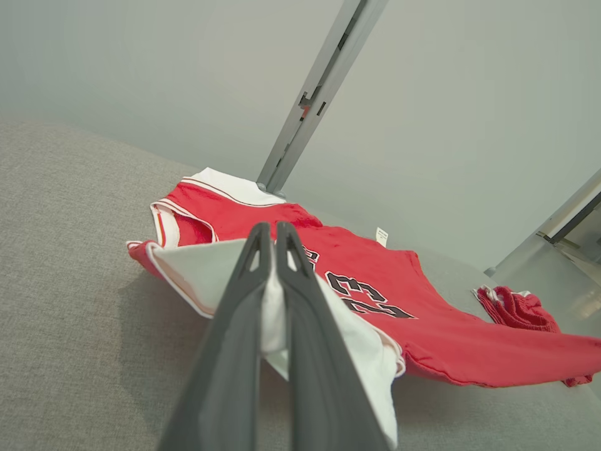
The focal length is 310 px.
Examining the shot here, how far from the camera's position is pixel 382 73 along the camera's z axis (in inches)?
28.39

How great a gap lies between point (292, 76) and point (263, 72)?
0.213 feet

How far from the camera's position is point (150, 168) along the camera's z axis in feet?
1.31

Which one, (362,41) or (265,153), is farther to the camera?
(265,153)

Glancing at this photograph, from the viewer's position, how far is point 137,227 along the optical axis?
0.974 feet

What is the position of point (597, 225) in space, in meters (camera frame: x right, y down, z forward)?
(3.160, 0.002, 3.460)

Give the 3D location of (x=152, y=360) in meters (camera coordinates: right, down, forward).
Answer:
(-0.108, 0.099, 0.214)

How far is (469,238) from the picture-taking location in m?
1.13

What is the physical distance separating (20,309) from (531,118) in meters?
1.14

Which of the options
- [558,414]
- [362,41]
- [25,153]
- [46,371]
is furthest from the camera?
[362,41]

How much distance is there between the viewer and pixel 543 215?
3.727 ft

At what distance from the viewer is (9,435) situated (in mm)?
146

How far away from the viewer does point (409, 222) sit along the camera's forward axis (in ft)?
3.35

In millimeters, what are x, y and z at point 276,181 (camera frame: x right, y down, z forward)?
(-65, -122, 836)

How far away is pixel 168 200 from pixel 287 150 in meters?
0.49

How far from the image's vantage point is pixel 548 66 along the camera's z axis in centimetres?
79.4

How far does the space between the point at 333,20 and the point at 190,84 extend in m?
0.33

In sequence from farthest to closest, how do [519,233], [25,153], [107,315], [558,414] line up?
[519,233]
[558,414]
[25,153]
[107,315]

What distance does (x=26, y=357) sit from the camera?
173 millimetres

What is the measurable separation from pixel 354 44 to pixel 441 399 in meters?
0.67

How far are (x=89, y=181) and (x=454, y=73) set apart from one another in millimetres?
818

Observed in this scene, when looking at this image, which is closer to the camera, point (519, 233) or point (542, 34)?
point (542, 34)
